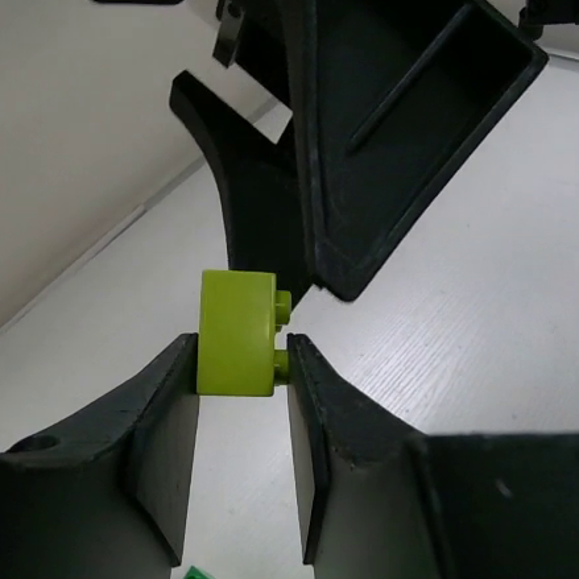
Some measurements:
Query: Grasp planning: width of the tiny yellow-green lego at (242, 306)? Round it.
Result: Around 2 centimeters.
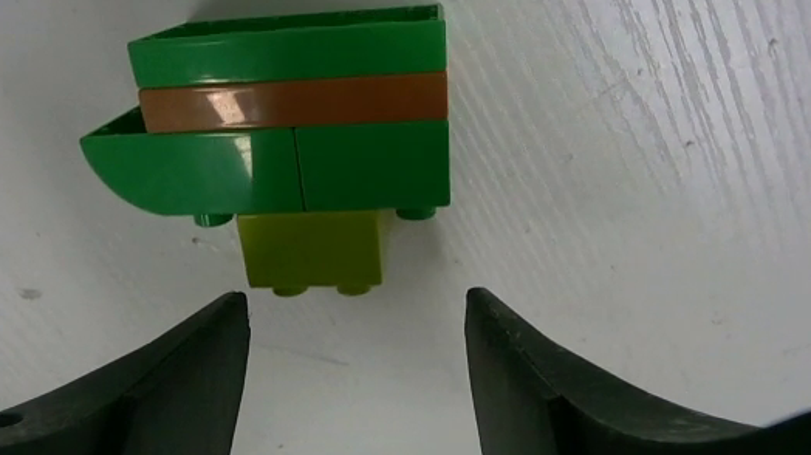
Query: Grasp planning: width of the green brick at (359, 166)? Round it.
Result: Around 2 centimeters.
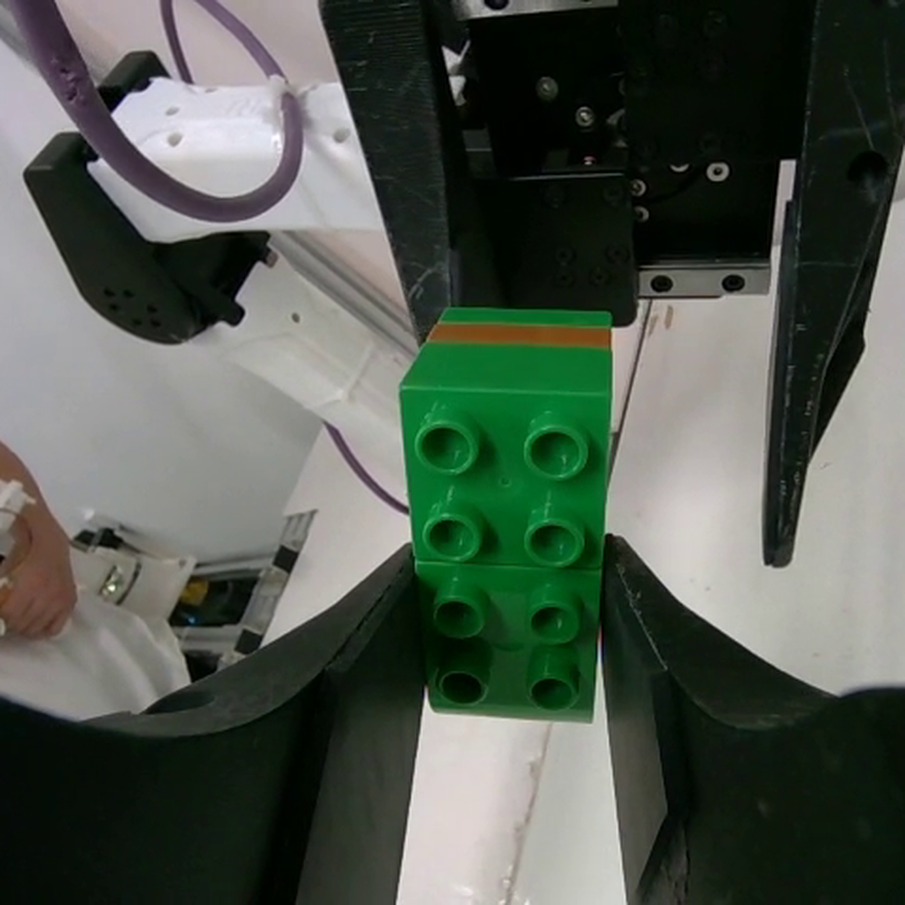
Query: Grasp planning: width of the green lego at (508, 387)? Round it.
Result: Around 3 centimeters.
